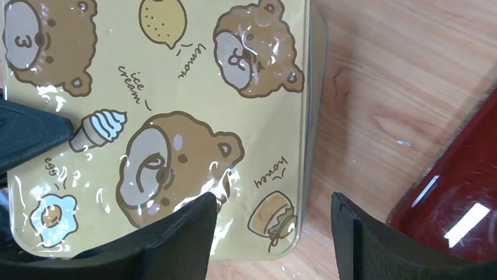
Q1. Is the gripper's left side, from the camera's view, the side facing the bear-printed lid near (168, 70)?
A1. Yes.

Q2. In a selfie-style mirrored version of this photo, is the bear-printed lid near (168, 70) on the right side?
A2. Yes.

